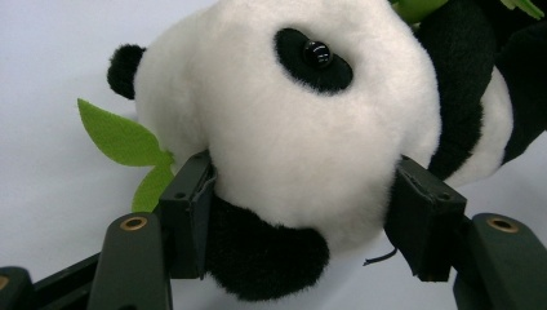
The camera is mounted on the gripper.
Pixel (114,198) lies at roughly 143 millimeters from the camera.
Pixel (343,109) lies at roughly 94 millimeters from the camera.
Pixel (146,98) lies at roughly 112 millimeters from the camera.
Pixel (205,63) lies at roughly 102 millimeters from the camera.
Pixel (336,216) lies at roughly 87 millimeters from the camera.
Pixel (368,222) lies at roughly 90 millimeters from the camera.
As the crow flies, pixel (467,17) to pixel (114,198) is 190 millimeters.
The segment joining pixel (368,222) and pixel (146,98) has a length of 96 millimeters.
